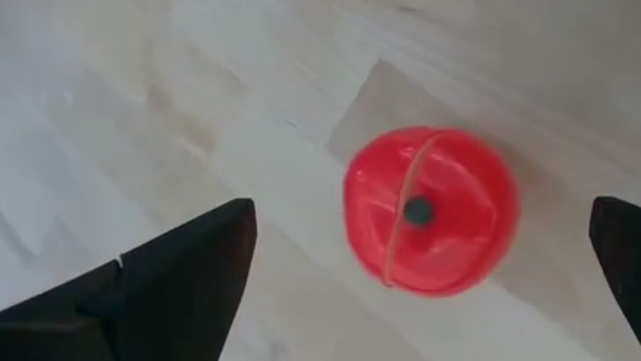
Input: Current distance from fingertips to the round red toy fruit? Answer in inches. Leave out the unit.
Output: 1.1
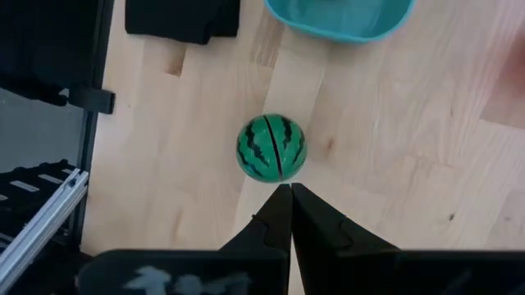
Input: Current distance from fingertips to the teal tupperware? Answer in inches. Leave out the unit.
Output: 7.5
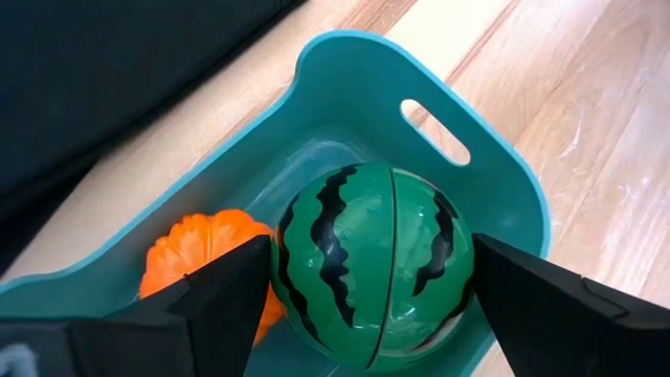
Input: Current distance from fingertips to the striped watermelon ball? Answer in inches. Leave out the unit.
Output: 1.0
